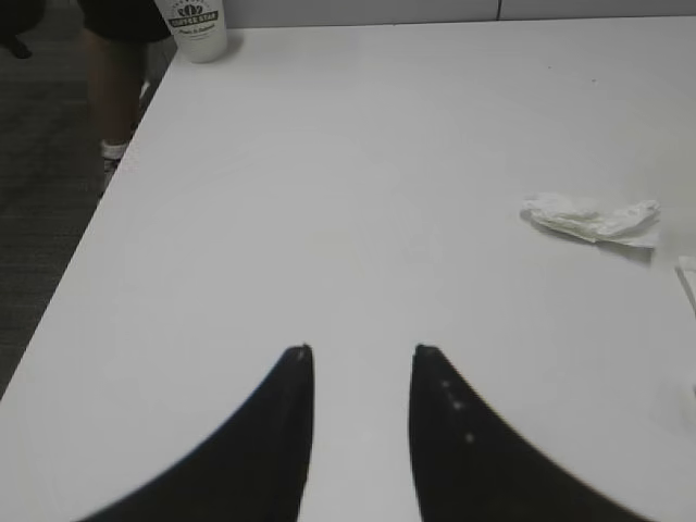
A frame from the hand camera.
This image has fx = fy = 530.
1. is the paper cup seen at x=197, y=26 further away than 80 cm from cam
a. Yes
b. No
b
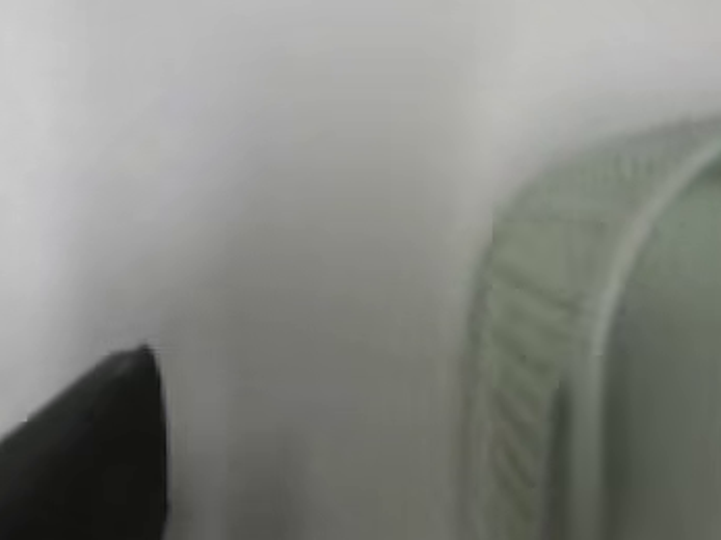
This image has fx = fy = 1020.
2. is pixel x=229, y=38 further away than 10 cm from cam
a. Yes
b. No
a
